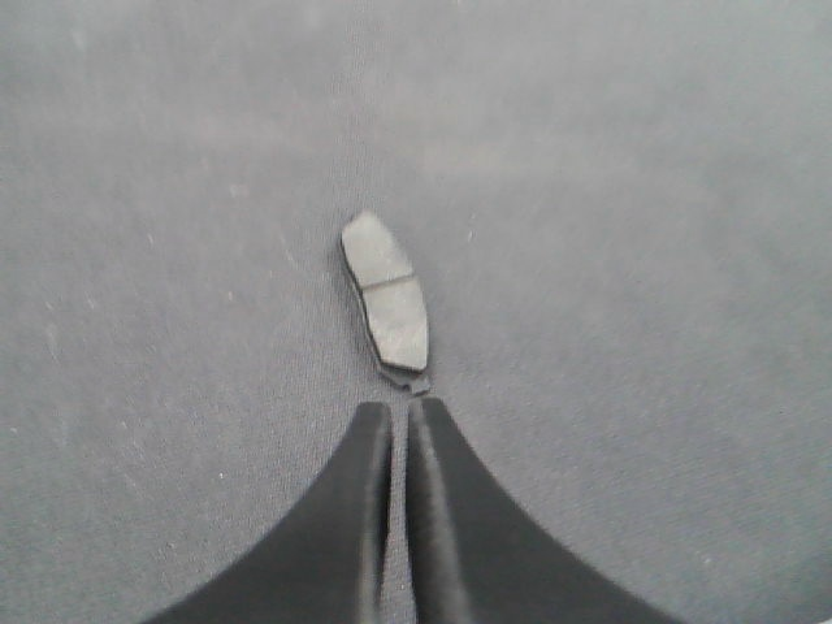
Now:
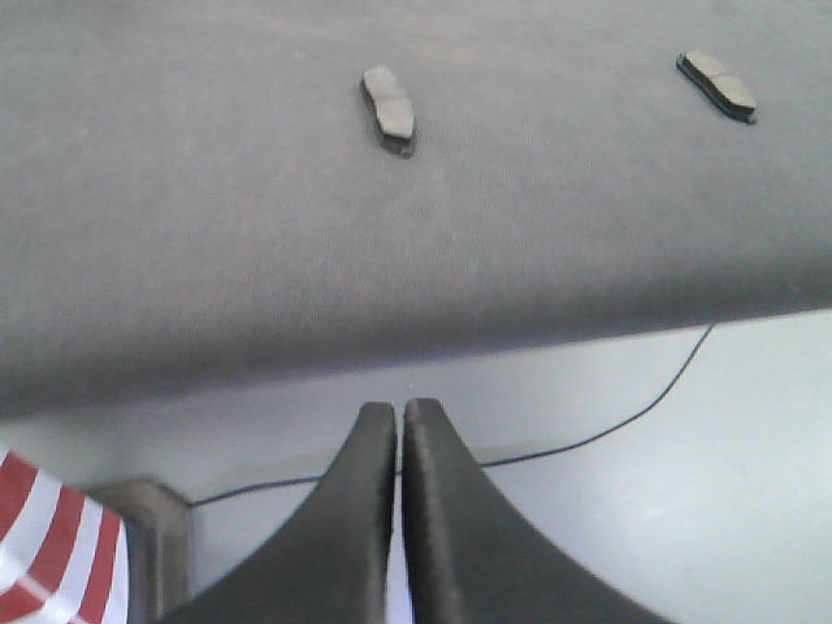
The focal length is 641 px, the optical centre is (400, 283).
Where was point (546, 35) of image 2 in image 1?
[601, 106]
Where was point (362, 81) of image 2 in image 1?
[340, 243]
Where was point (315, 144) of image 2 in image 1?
[274, 391]
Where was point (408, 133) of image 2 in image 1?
[422, 359]
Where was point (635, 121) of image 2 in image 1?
[746, 271]
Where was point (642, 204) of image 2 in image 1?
[779, 449]
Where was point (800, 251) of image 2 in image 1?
out of view
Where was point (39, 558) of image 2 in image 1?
out of view
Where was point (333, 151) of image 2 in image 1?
[304, 402]
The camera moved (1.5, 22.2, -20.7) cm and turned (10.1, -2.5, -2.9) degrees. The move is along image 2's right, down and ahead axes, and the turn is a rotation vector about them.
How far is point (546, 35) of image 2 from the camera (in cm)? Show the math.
Match in image 1: (601, 106)
Lens distortion: small
Without the rotation = (601, 106) rotated by (-10.1, 2.5, 2.9) degrees = (631, 232)
Shift in y = 232 - 35 = 197 px
Pixels from centre = 232 - 283 = -51 px
Depth = (focal length * move down - pixels from centre * move ahead) / shift = (641 * 22.2 - (-51) * (-20.7)) / 197 = (14230.2 - 1055.7) / 197 = 13174.5 / 197 = 66.9 cm
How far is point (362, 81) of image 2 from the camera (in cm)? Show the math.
Match in image 1: (340, 243)
Lens distortion: small
Without the rotation = (340, 243) rotated by (-10.1, 2.5, 2.9) degrees = (367, 354)
Shift in y = 354 - 81 = 273 px
Pixels from centre = 354 - 283 = 71 px
Depth = (focal length * move down - pixels from centre * move ahead) / shift = (641 * 22.2 - 71 * (-20.7)) / 273 = (14230.2 - (-1469.7)) / 273 = 15699.9 / 273 = 57.5 cm
